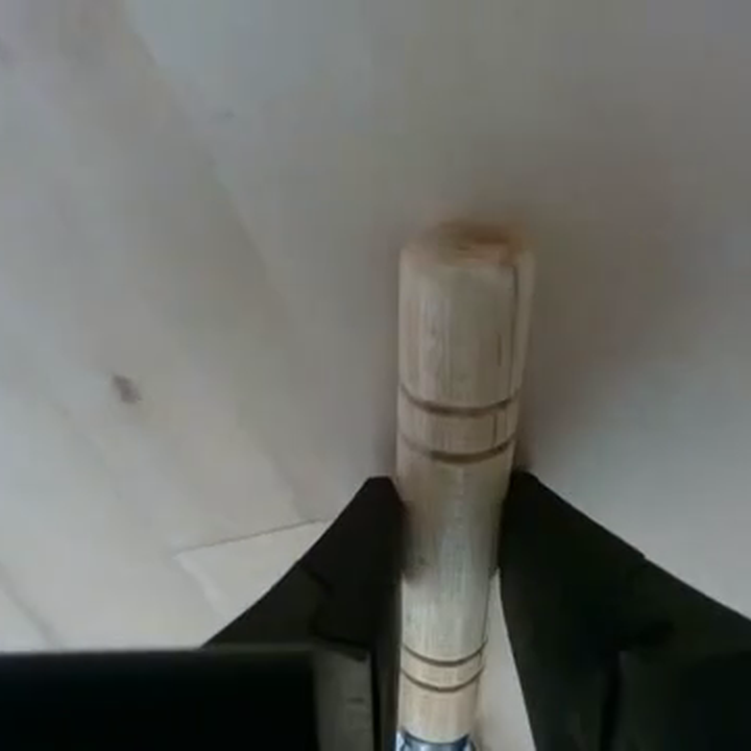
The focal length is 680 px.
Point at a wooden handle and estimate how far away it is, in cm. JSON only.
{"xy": [457, 397], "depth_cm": 8.2}
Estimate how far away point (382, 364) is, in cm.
9.2
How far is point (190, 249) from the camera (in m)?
0.088
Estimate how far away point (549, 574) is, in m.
0.075
